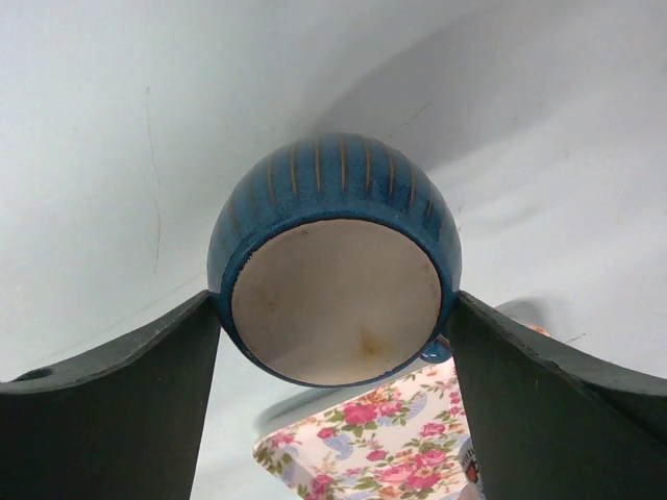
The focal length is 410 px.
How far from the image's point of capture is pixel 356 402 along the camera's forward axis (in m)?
0.283

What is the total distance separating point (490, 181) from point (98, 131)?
0.179m

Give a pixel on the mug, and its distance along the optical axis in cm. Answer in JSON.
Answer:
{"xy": [336, 199], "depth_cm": 10.4}

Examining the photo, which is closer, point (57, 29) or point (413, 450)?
point (57, 29)

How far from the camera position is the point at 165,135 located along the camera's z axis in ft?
0.557

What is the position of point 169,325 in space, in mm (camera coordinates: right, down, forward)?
(-44, 19, 105)

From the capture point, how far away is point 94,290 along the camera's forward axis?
0.206 m

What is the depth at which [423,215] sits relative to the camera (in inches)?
4.43

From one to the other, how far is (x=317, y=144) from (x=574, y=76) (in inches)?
5.38

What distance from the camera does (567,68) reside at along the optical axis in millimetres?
178

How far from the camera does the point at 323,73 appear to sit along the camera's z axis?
0.542ft

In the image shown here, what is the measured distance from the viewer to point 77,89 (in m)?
0.156

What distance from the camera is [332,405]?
26.6 centimetres

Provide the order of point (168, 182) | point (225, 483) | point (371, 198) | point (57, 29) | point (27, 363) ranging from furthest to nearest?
point (225, 483), point (27, 363), point (168, 182), point (57, 29), point (371, 198)

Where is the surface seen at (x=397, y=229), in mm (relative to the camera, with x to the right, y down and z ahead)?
(15, -6, 106)

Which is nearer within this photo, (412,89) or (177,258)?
(412,89)

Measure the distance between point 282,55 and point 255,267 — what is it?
9.6 centimetres
